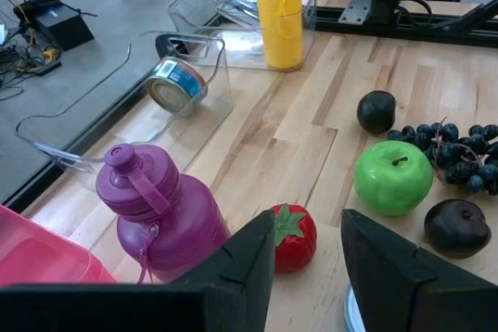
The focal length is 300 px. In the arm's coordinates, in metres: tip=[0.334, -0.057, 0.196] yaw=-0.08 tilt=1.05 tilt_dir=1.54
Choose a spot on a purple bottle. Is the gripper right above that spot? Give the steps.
Purple bottle: at (172, 225)
Spot straight below the gripper: below the picture
Gap right in the picture ≈ -0.091 m
Gap up in the picture ≈ 0.043 m
Picture right, in the arm's axes = (cos(yaw), sin(yaw)) = (cos(-0.08), sin(-0.08)) = (0.997, -0.080)
Picture up, in the arm's axes = (-sin(yaw), cos(yaw)) = (0.080, 0.997)
Move = gap right × picture right + gap up × picture up = -0.091 × (0.997, -0.080) + 0.043 × (0.080, 0.997) = (-0.087, 0.050) m
New position = tip + move = (0.334, -0.057) + (-0.087, 0.050) = (0.247, -0.007) m
Length of the move = √((-0.087)² + 0.050²) = 0.100 m
Lined up (within 0.02 m)? 0.100 ≥ 0.02, so no
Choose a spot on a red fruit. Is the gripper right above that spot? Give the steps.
Red fruit: at (295, 224)
Spot straight below the gripper: below the picture
Gap right in the picture ≈ -0.012 m
Gap up in the picture ≈ 0.084 m
Picture right, in the arm's axes = (cos(yaw), sin(yaw)) = (cos(-0.08), sin(-0.08)) = (0.997, -0.080)
Picture up, in the arm's axes = (-sin(yaw), cos(yaw)) = (0.080, 0.997)
Move = gap right × picture right + gap up × picture up = -0.012 × (0.997, -0.080) + 0.084 × (0.080, 0.997) = (-0.005, 0.085) m
New position = tip + move = (0.334, -0.057) + (-0.005, 0.085) = (0.329, 0.028) m
Length of the move = √((-0.005)² + 0.085²) = 0.085 m
Lined up (within 0.02 m)? 0.085 ≥ 0.02, so no
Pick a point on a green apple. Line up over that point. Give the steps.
Green apple: at (394, 169)
Spot straight below the gripper: below the picture
Gap right in the picture ≈ 0.089 m
Gap up in the picture ≈ 0.137 m
Picture right, in the arm's axes = (cos(yaw), sin(yaw)) = (cos(-0.08), sin(-0.08)) = (0.997, -0.080)
Picture up, in the arm's axes = (-sin(yaw), cos(yaw)) = (0.080, 0.997)
Move = gap right × picture right + gap up × picture up = 0.089 × (0.997, -0.080) + 0.137 × (0.080, 0.997) = (0.100, 0.129) m
New position = tip + move = (0.334, -0.057) + (0.100, 0.129) = (0.434, 0.072) m
Length of the move = √(0.100² + 0.129²) = 0.163 m
Lined up before moving (within 0.02 m)? 0.163 ≥ 0.02, so no
